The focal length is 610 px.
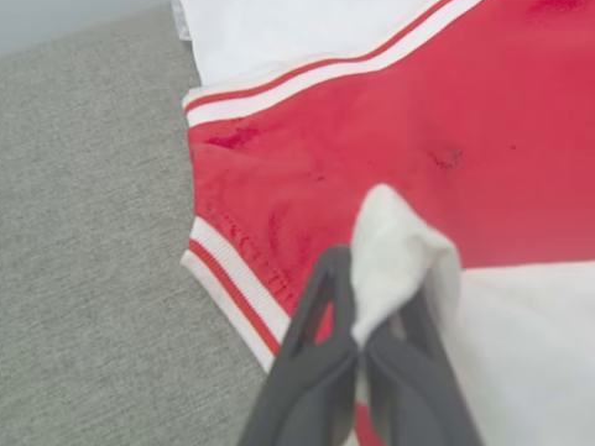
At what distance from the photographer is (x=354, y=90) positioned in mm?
248

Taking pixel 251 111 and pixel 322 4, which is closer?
pixel 251 111

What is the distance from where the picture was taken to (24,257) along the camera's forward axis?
9.03 inches

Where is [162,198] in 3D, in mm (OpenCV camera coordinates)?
(-50, -10, 237)

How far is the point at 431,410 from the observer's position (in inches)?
2.78

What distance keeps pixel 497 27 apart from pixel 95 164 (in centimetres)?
18.3

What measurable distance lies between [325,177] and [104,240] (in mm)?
82

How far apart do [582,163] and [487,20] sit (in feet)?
0.290

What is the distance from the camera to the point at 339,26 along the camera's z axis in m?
0.274

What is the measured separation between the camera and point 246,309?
19.7 cm

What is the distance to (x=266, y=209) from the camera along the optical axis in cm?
20.9

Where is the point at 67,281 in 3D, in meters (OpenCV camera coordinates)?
(-0.077, 0.020, 0.219)

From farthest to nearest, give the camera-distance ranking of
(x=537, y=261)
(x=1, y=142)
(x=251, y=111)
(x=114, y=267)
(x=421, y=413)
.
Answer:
(x=1, y=142) > (x=251, y=111) > (x=114, y=267) > (x=537, y=261) > (x=421, y=413)

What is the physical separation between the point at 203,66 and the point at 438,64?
4.08 inches

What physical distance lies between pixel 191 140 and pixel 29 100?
103mm

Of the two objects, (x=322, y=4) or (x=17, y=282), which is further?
(x=322, y=4)

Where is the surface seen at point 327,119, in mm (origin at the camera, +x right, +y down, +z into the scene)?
(12, -42, 241)

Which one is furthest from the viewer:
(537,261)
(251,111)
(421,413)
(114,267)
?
(251,111)

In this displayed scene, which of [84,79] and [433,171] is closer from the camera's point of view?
[433,171]

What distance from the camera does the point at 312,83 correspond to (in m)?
0.252

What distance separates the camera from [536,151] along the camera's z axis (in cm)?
22.3

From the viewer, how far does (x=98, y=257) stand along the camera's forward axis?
223 millimetres

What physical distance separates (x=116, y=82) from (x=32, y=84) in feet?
0.146
